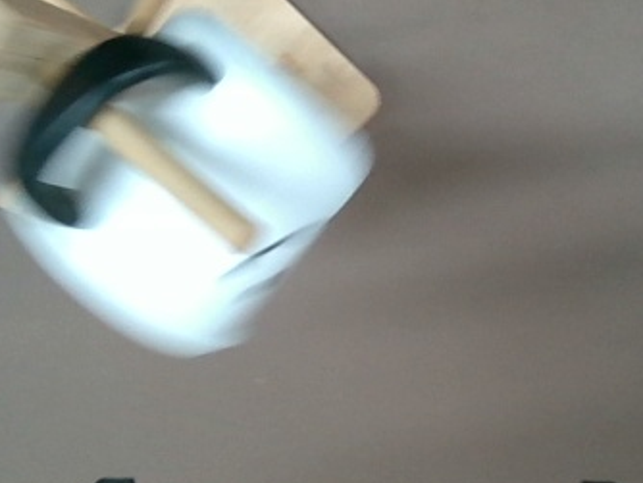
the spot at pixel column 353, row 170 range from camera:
25.7 cm
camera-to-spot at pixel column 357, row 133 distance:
52.1 cm
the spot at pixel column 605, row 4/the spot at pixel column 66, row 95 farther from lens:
The spot at pixel column 605, row 4
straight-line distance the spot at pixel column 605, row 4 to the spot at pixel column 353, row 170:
33.4 cm
